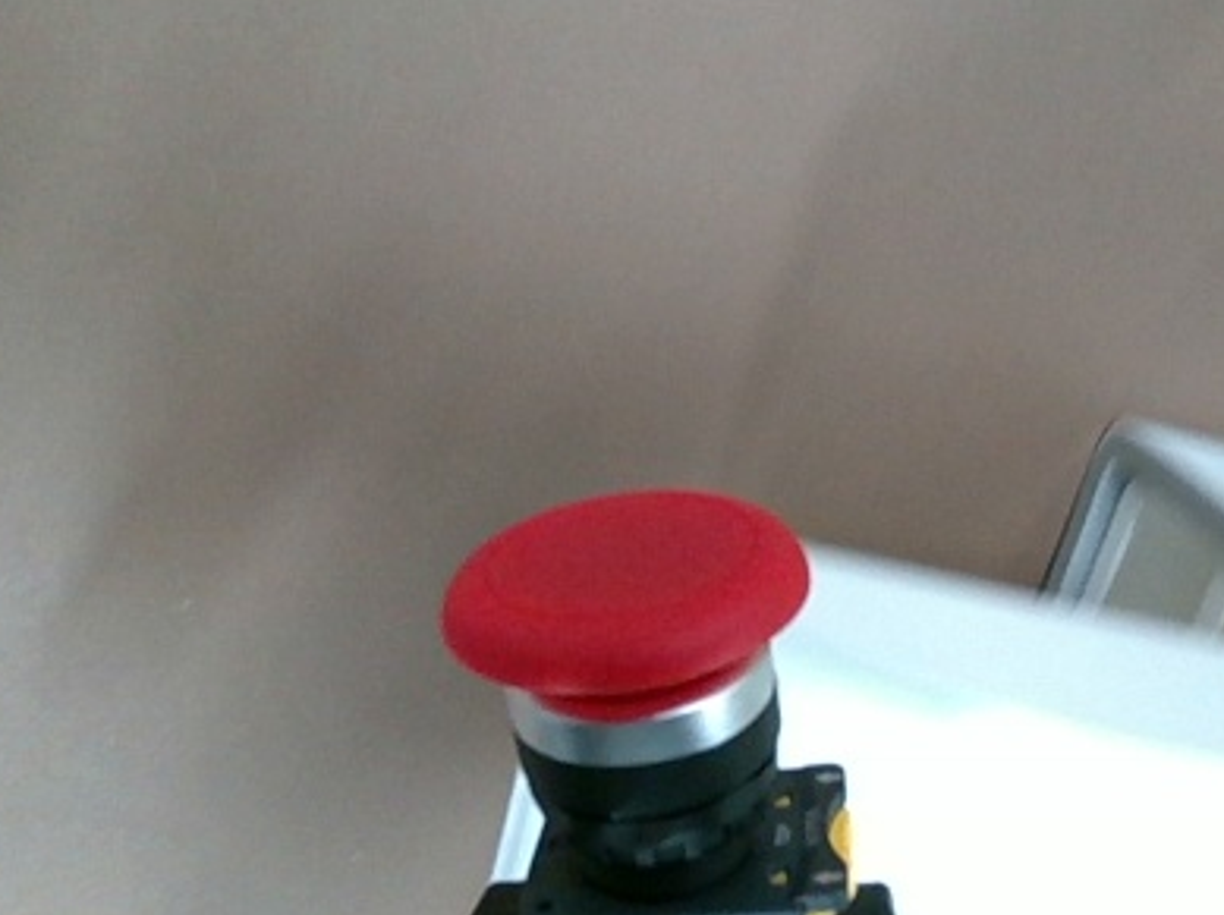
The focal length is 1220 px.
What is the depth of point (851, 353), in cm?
37.5
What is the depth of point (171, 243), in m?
0.335
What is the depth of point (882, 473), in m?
0.393
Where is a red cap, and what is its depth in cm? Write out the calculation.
Pixel: (627, 605)
Edge pixels: (444, 637), (807, 577)
Apparent span = √((807 − 444)² + (637 − 577)²) = 368 px
Actual span ≈ 3.9 cm
Depth = focal length × actual span ÷ apparent span = 1220 × 3.9 ÷ 368 = 12.9 cm
